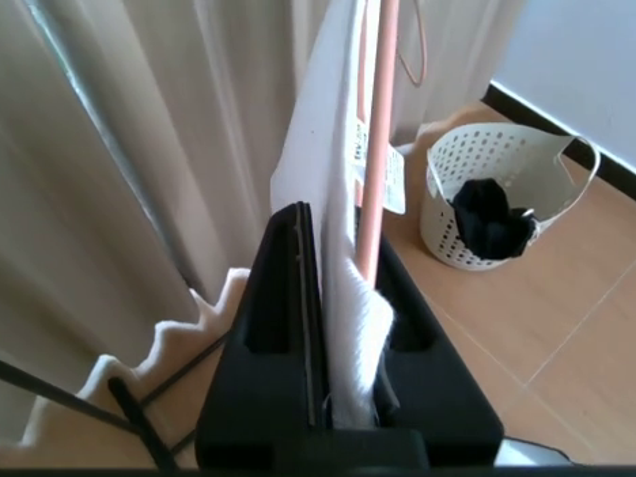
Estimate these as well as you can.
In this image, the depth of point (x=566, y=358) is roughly 1.31 m.
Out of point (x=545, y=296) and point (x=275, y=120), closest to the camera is point (x=275, y=120).
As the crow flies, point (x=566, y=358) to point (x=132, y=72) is 1.33 m.
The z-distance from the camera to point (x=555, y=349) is 1.32 m.
